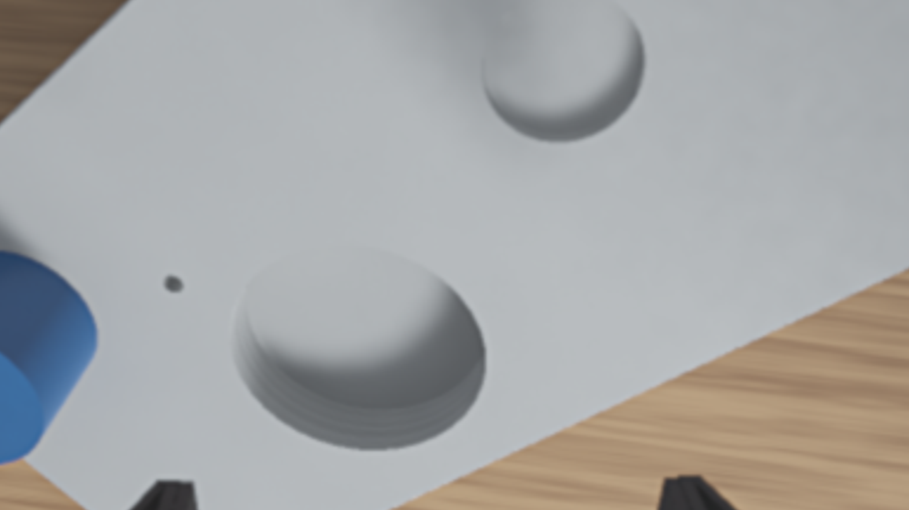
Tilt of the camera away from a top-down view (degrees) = 32
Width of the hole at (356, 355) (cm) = 5
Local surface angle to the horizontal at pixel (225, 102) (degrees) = 0
